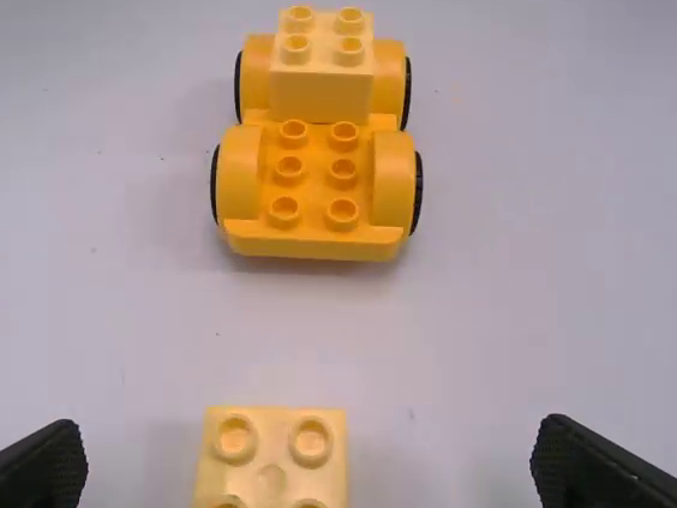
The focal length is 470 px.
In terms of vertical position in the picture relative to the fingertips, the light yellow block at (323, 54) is further up.
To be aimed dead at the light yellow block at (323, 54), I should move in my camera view up.
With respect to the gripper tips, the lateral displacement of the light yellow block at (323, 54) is 0.4 cm to the right.
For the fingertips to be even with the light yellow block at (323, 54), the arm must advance 8.9 cm.
